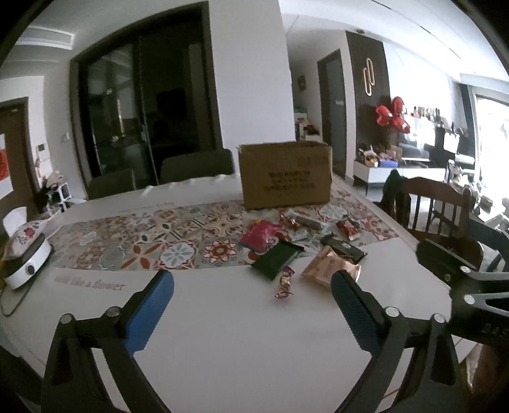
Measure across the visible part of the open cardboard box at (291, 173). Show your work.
Actual size ≈ 23.1 cm
Edge pixels: (240, 177), (332, 171)
Size in pixels = sqrt((332 - 240)^2 + (177 - 171)^2) = 92 px
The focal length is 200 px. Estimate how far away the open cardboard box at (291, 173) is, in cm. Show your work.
Depth = focal length * actual size / size in pixels = 200 * 23.1 / 92 = 50.2 cm
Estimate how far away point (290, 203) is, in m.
0.502
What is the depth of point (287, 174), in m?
0.464
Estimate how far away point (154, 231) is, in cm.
46.3
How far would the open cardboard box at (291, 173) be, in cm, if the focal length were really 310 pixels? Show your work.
Depth = focal length * actual size / size in pixels = 310 * 23.1 / 92 = 77.8 cm
